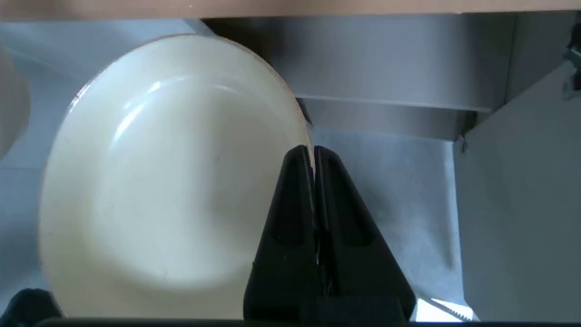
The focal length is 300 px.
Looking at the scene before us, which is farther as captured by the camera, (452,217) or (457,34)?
(452,217)

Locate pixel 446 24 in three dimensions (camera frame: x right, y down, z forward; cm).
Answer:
(26.5, -23.4, 49.7)

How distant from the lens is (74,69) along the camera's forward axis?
0.589m

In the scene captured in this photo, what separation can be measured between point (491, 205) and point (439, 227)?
0.379 m

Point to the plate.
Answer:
[172, 173]

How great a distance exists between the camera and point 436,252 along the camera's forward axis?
885 millimetres

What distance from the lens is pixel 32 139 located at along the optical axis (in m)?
0.612

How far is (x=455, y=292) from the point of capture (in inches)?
33.78

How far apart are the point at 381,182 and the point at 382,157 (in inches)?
3.08

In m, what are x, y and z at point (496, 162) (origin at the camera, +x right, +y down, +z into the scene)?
(0.350, -0.001, 0.497)

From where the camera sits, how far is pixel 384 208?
93.8 centimetres

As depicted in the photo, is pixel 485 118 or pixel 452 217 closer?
pixel 485 118

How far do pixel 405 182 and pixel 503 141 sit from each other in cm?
46.9

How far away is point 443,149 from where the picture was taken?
35.27 inches

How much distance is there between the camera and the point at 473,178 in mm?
619

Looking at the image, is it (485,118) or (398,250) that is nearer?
(485,118)

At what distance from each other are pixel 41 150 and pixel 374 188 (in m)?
0.870

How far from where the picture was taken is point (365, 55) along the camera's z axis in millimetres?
540
